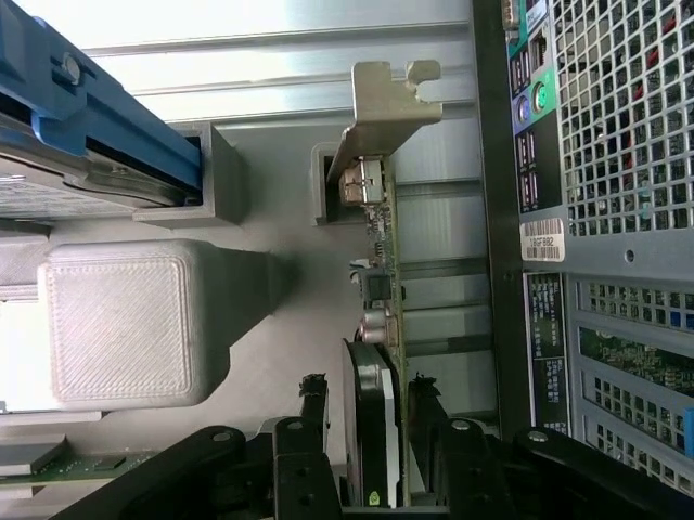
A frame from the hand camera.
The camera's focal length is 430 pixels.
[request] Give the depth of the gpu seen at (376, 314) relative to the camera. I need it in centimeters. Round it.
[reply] 14 cm.
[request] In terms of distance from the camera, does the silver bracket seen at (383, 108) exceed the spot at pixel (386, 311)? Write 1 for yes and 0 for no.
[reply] 0
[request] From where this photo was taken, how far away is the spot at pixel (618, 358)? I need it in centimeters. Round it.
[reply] 16 cm.
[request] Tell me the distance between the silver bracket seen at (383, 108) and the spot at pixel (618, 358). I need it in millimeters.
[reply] 141 mm.
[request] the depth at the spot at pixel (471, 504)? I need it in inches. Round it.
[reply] 3 in.
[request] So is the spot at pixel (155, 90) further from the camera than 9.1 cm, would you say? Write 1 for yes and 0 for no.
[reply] 1
